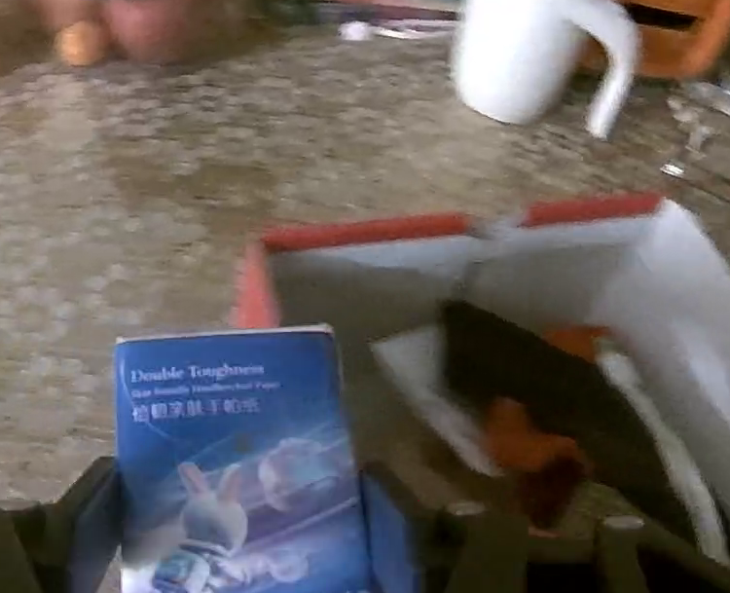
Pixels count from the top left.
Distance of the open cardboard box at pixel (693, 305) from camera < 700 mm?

yes

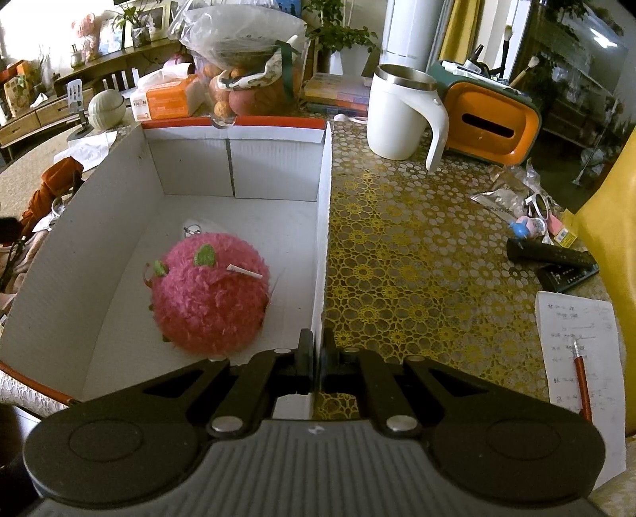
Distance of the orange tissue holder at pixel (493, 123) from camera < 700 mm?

yes

